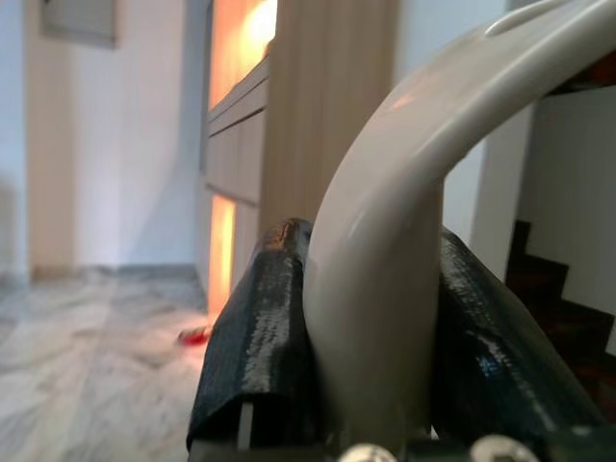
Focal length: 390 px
1. The spot at pixel (571, 43) is how far from the camera?
a. 1.9 cm
b. 7.2 cm
c. 3.7 cm
b
2. Compute the depth of the spot at pixel (331, 392) in camera coordinates.
a. 6.5 cm
b. 12.9 cm
c. 1.6 cm
d. 3.2 cm
a
3. the depth at the spot at pixel (472, 104)?
a. 11.5 cm
b. 8.0 cm
b
4. Less than 4 cm from the camera: is that where the spot at pixel (587, 429) is?
a. No
b. Yes
a
